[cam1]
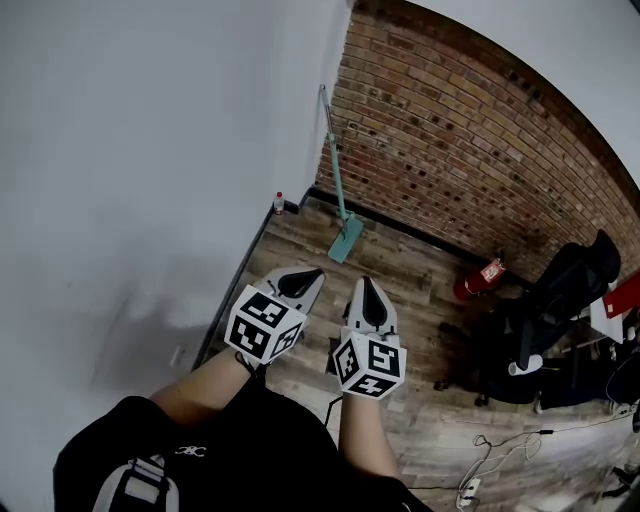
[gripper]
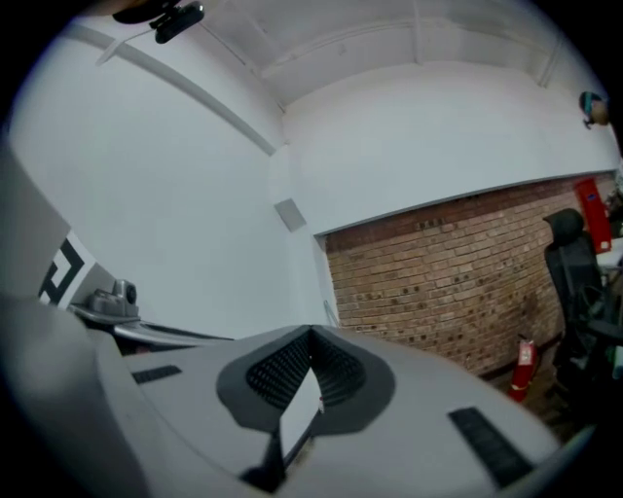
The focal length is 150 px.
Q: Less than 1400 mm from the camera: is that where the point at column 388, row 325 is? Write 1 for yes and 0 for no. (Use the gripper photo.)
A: 1
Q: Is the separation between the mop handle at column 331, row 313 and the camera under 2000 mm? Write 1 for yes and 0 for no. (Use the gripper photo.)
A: 1
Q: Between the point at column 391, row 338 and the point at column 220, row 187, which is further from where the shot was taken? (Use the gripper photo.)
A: point at column 391, row 338
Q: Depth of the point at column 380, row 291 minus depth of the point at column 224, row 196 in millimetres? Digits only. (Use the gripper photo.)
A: 331
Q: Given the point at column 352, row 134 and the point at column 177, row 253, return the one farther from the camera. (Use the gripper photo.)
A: point at column 352, row 134
